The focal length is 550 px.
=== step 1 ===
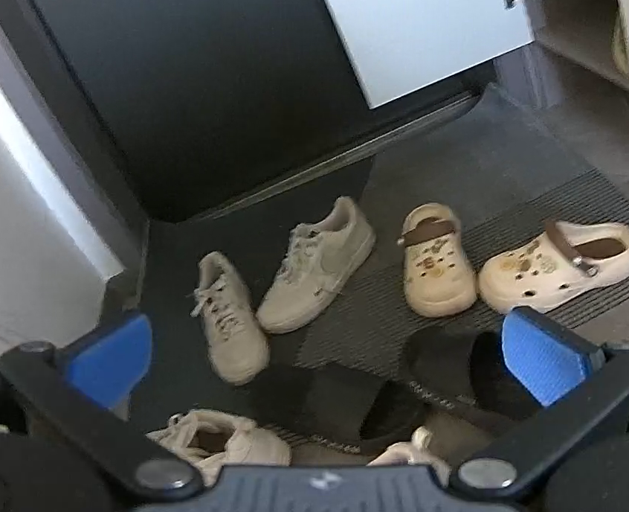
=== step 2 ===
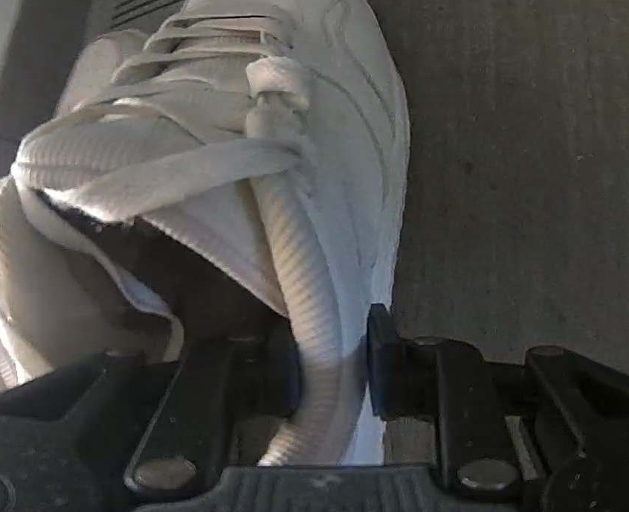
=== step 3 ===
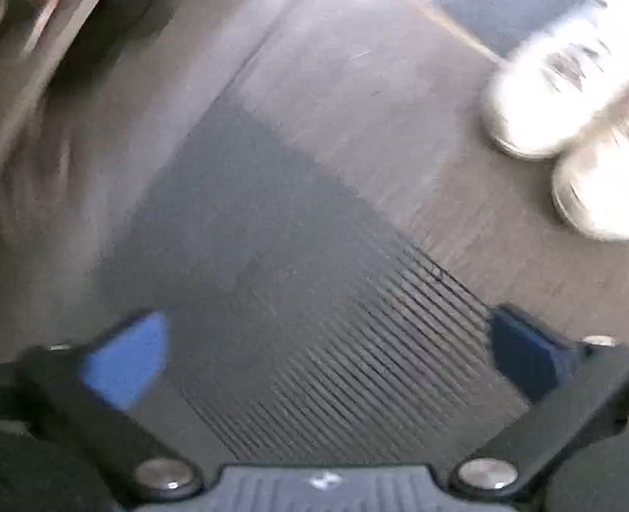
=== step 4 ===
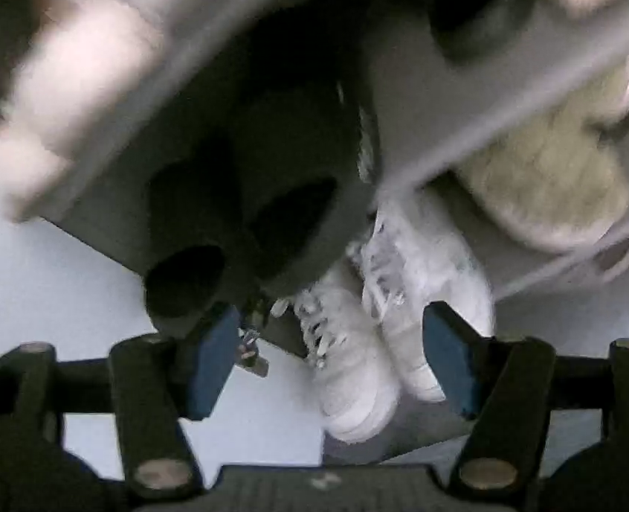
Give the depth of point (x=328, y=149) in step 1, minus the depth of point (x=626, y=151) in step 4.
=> 928 millimetres
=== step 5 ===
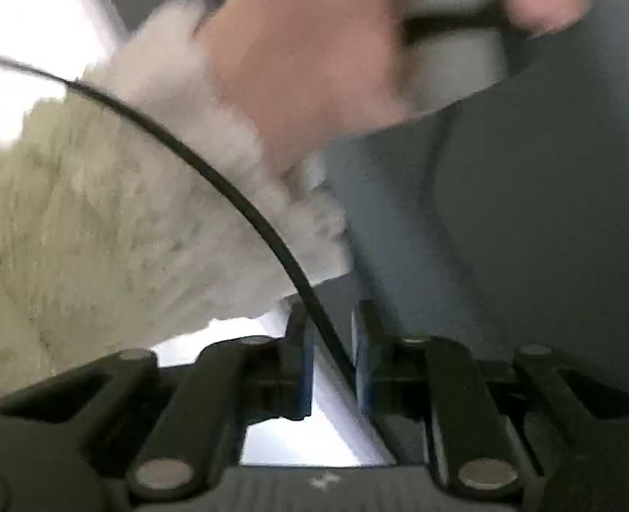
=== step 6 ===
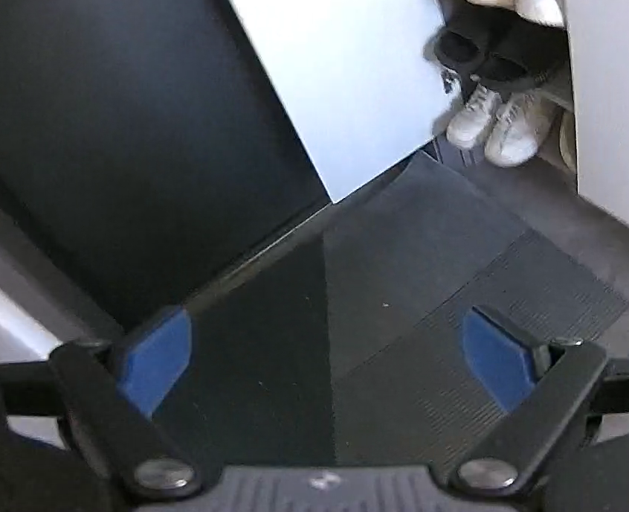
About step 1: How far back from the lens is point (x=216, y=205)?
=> Around 1387 millimetres
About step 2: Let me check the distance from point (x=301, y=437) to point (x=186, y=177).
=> Around 58 millimetres
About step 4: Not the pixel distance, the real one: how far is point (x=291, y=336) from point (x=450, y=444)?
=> Around 288 millimetres
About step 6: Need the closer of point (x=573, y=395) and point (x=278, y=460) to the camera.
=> Point (x=573, y=395)
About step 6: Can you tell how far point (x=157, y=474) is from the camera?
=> Around 65 millimetres
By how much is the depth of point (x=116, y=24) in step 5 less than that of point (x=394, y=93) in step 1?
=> 378 millimetres
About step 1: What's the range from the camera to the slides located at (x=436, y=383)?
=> Around 710 millimetres
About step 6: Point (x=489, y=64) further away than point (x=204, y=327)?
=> Nope
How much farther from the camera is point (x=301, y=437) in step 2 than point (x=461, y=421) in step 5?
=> 40 millimetres
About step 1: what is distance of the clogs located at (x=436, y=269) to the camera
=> Around 826 millimetres
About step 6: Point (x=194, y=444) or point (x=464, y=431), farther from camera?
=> Point (x=194, y=444)
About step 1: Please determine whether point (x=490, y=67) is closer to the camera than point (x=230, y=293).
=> Nope
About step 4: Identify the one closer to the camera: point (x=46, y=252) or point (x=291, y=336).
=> Point (x=46, y=252)
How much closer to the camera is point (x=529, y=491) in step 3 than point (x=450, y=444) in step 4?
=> 608 millimetres
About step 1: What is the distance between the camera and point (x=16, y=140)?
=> Around 1067 millimetres
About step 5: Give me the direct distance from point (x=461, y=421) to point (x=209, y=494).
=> Around 35 millimetres
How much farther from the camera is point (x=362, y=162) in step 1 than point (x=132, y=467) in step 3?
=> 1197 millimetres
